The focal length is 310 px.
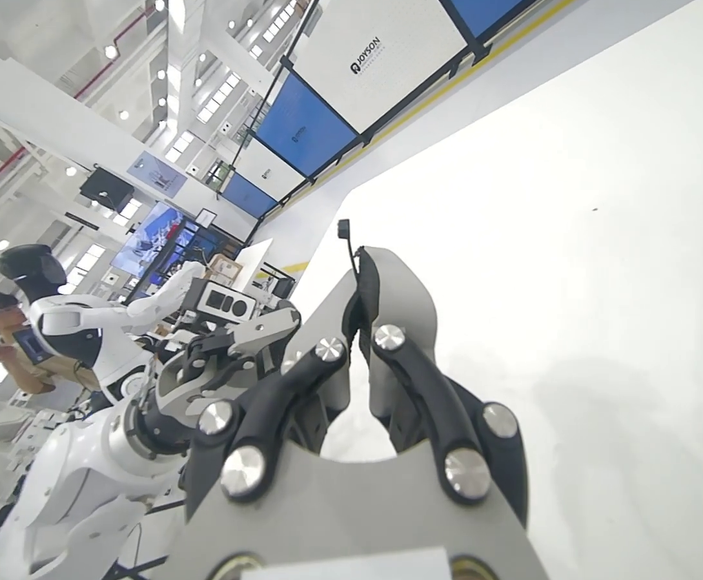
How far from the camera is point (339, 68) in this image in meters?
2.345

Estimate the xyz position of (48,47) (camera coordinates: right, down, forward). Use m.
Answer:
(-4.205, -3.386, 3.960)

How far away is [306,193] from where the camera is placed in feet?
12.668

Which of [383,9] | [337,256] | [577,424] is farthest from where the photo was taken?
[383,9]

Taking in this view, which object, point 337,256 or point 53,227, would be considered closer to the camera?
point 337,256

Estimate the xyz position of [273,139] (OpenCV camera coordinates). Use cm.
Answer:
(-93.5, -187.9, 349.9)

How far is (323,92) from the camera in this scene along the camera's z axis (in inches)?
102.67

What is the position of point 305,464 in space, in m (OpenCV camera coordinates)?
(-0.009, 0.038, 0.066)

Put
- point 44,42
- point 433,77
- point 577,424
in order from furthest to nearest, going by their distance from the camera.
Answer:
point 44,42
point 433,77
point 577,424

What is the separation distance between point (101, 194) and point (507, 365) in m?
6.397

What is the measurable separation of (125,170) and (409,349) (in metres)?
5.972

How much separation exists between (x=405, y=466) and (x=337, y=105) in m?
3.214

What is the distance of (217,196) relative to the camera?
17.376 feet

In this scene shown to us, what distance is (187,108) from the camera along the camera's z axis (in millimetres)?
5209

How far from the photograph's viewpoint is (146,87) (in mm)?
5215

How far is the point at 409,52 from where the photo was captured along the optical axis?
2040 millimetres

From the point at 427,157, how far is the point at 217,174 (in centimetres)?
586.4

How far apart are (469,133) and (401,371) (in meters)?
0.455

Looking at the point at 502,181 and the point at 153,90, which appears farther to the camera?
the point at 153,90

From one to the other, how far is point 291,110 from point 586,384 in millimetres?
3505

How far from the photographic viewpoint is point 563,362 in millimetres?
191

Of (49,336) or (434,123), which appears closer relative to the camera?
(49,336)

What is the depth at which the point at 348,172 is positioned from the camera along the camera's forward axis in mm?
2927
